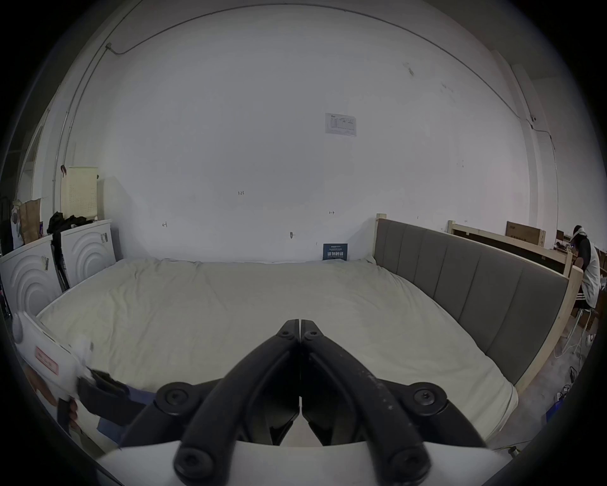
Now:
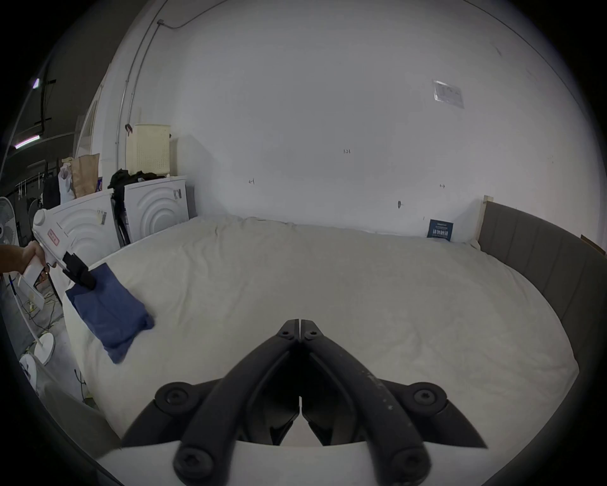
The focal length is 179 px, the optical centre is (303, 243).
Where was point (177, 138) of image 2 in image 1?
[103, 179]
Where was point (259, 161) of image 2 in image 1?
[169, 205]
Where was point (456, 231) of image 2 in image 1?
[352, 250]
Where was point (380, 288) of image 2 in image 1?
[248, 315]
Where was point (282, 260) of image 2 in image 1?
[180, 298]
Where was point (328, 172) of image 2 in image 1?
[226, 213]
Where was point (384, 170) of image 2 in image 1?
[275, 206]
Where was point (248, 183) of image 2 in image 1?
[161, 227]
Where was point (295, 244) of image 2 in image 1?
[194, 283]
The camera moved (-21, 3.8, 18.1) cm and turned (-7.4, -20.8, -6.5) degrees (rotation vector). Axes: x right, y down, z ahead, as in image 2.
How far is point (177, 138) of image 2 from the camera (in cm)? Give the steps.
In image 1: (103, 179)
Lens distortion: too large to triangulate
Depth by eye ≈ 125.2 cm
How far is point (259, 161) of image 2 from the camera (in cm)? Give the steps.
In image 1: (169, 205)
Lens distortion: too large to triangulate
Depth by eye ≈ 112.8 cm
